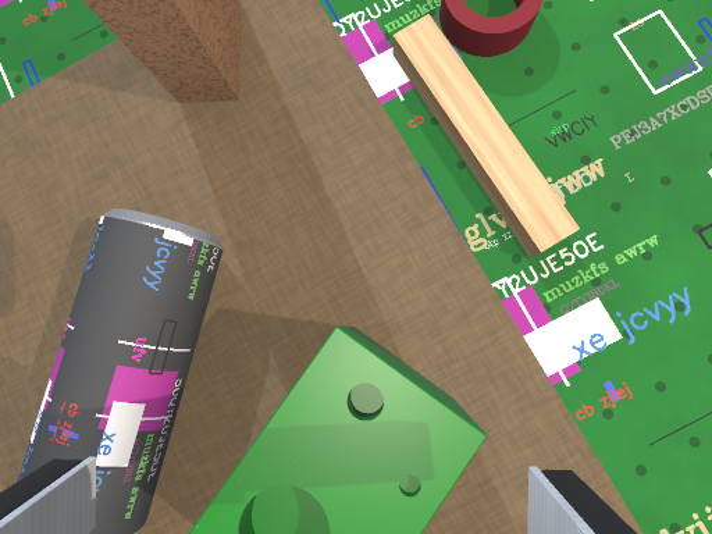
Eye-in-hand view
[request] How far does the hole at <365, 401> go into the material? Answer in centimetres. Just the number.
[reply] 1.3
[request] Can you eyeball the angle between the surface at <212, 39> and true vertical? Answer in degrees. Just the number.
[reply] 0
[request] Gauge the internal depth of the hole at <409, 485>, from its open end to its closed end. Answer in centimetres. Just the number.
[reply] 0.4
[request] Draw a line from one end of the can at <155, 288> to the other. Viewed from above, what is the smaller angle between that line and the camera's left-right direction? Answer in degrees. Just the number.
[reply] 76
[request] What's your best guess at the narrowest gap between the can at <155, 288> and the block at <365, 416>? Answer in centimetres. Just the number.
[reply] 3.6
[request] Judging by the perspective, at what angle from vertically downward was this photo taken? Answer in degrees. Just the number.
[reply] 9
